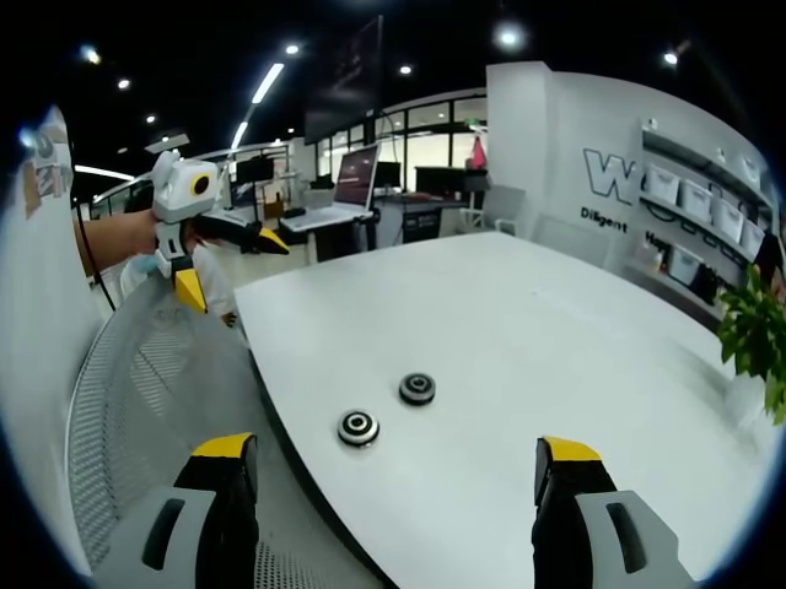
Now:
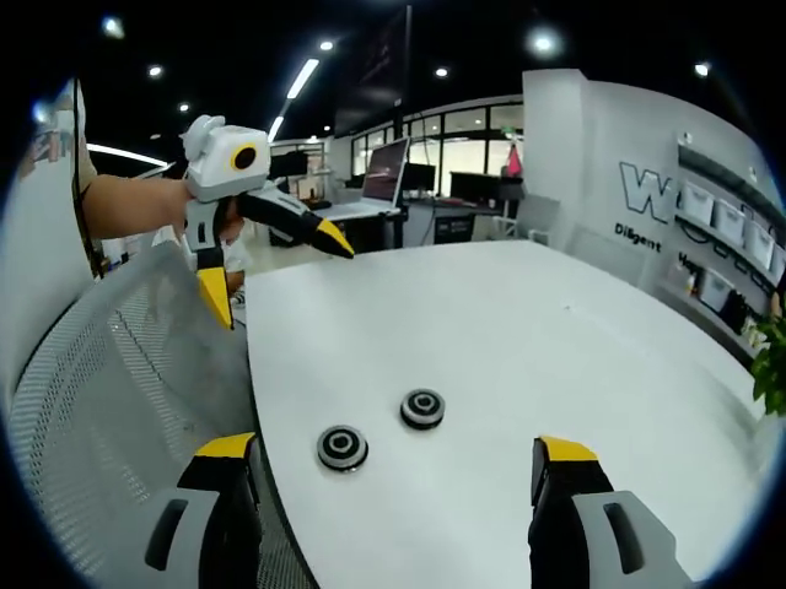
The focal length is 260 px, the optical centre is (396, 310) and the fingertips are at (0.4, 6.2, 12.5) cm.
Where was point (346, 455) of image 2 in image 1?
[363, 432]
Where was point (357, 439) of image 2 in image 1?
[370, 419]
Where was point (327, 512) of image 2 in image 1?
[353, 481]
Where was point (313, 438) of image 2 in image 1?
[333, 420]
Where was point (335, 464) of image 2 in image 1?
[354, 440]
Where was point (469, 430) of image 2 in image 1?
[458, 403]
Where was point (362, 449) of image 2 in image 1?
[375, 427]
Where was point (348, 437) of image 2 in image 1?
[362, 418]
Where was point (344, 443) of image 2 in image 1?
[360, 423]
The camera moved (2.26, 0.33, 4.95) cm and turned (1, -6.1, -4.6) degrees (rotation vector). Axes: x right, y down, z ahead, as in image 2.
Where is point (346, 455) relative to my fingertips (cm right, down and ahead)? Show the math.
Same point in image 1: (363, 432)
Lens distortion: noticeable, but triangulation still works here
Without the rotation = (363, 432) rotated by (-1, 6.1, 4.6) degrees = (381, 434)
Parallax in x = 381 − 346 = 35 px
Pixels from centre = 381 − 396 = -15 px
Depth = (focal length × move right − pixels from centre × move ahead) ÷ parallax = (260 × 2.26 − (-15) × 4.95) ÷ 35 = (587.6 − (-74.25)) ÷ 35 = 661.85 ÷ 35 = 18.9 cm
Right of the camera ≈ -4.1 cm
Down from the camera ≈ 12.0 cm
Offset = (right, down, depth) − fingertips = (-4.1, 12.0, 18.9) − (0.4, 6.2, 12.5) = (-4.5, 5.8, 6.4) cm
Between the fingers? no
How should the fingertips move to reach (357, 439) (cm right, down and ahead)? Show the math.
Same point in image 1: (370, 419)
Lens distortion: small
Without the rotation = (370, 419) rotated by (-1, 6.1, 4.6) degrees = (389, 422)
Parallax in x = 389 − 357 = 32 px
Pixels from centre = 389 − 396 = -7 px
Depth = (focal length × move right − pixels from centre × move ahead) ÷ parallax = (260 × 2.26 − (-7) × 4.95) ÷ 32 = (587.6 − (-34.65)) ÷ 32 = 622.25 ÷ 32 = 19.4 cm
Right of the camera ≈ -3.2 cm
Down from the camera ≈ 10.6 cm
Offset = (right, down, depth) − fingertips = (-3.2, 10.6, 19.4) − (0.4, 6.2, 12.5) = (-3.6, 4.4, 6.9) cm
Between the fingers? no
